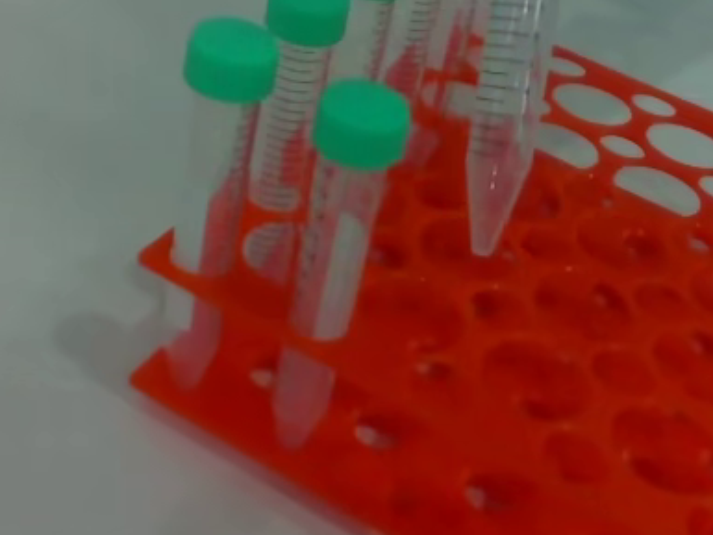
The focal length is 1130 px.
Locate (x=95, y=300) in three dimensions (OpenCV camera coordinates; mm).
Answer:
(-79, 10, 344)

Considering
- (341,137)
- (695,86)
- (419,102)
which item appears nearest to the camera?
(341,137)

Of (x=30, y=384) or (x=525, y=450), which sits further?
(x=30, y=384)

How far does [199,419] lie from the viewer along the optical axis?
306 mm

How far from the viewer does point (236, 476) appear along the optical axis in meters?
0.304

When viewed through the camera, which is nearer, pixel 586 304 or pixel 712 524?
pixel 712 524

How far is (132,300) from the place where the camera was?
347mm

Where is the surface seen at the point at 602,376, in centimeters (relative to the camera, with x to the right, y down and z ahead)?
(6.5, 2.9, 29.6)

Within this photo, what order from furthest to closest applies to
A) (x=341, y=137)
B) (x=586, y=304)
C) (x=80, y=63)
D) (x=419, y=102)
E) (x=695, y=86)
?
1. (x=695, y=86)
2. (x=80, y=63)
3. (x=419, y=102)
4. (x=586, y=304)
5. (x=341, y=137)

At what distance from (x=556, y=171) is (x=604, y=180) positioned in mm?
16

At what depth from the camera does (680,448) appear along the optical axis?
28.5 centimetres

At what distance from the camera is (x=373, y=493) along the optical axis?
0.298 metres

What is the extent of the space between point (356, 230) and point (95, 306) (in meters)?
0.119

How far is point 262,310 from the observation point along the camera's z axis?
10.98 inches

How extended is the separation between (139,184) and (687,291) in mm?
186

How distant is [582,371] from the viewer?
0.285 m

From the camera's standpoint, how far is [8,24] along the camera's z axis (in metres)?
0.452

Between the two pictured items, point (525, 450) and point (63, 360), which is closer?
point (525, 450)

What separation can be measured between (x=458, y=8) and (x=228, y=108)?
16.1cm

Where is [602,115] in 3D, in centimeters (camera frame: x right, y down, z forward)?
(10.5, -6.5, 48.0)

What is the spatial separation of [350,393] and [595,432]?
75 millimetres

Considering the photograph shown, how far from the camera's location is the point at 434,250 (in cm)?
33.1

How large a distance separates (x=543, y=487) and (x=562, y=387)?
1.66 inches
